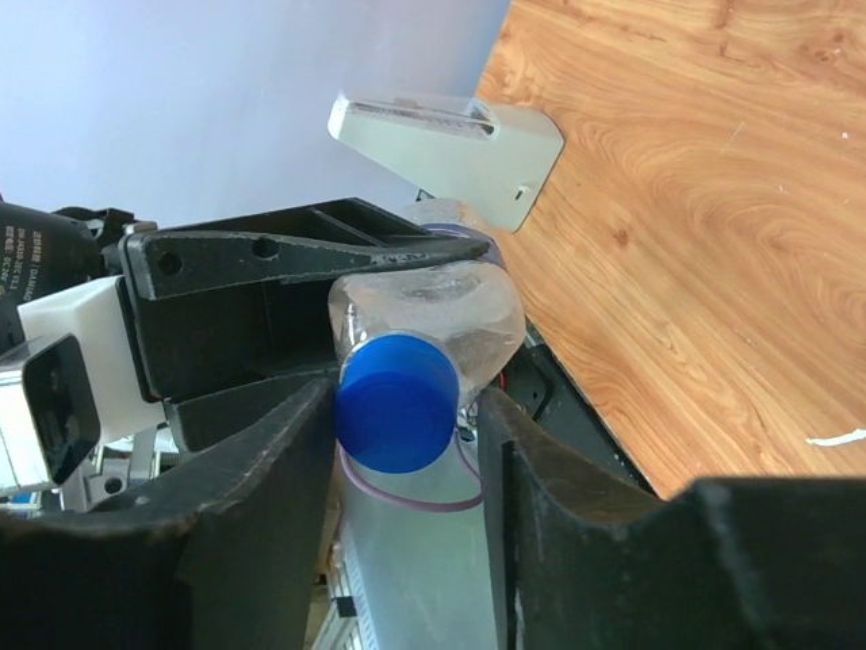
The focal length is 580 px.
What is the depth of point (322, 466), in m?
0.12
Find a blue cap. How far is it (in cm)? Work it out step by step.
Location: (397, 398)
Edge pixels: (397, 335), (397, 473)
Span in pixels = 473 - 335 = 138 px
Real span ≈ 3.3 cm
Distance from the camera = focal length · real span / span in pixels = 580 · 3.3 / 138 = 13.9 cm
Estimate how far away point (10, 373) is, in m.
0.17
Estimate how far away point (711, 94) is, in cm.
39.2
